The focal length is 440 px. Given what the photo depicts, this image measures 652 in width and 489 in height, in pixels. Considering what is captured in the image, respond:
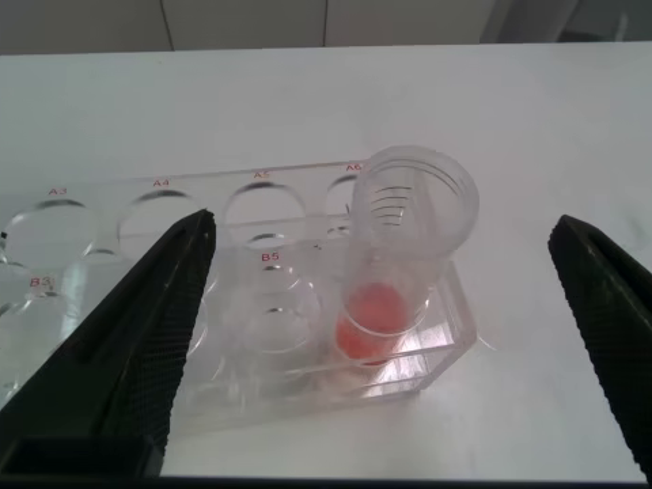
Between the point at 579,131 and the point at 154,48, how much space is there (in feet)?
3.628

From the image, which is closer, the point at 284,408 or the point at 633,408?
the point at 633,408

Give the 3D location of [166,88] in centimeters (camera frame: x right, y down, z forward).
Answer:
(-10.4, -10.1, 28.8)

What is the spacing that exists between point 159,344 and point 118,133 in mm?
221

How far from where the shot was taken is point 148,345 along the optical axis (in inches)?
3.20

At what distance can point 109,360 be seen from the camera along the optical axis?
74 mm

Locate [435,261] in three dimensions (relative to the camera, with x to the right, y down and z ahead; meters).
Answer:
(0.027, 0.004, 0.108)

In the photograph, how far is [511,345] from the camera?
0.214 m

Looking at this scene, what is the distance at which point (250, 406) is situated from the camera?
192 mm

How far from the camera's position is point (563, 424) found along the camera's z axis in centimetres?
19.7

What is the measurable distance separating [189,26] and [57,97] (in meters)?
0.962

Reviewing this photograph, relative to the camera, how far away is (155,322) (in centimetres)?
8.4

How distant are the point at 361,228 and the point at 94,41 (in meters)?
1.123

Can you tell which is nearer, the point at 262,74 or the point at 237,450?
the point at 237,450

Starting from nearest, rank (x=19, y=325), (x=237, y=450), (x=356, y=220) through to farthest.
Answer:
(x=356, y=220) < (x=19, y=325) < (x=237, y=450)

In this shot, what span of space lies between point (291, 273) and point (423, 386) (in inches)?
3.42

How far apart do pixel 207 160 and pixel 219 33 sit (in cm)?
101.4

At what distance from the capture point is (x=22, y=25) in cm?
87.3

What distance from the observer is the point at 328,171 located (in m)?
0.172

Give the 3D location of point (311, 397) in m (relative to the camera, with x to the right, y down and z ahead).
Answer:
(-0.006, 0.068, 0.196)

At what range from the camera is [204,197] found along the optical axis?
0.163 meters

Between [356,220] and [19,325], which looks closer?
[356,220]

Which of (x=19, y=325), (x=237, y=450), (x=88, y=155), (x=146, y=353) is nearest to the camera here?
(x=146, y=353)
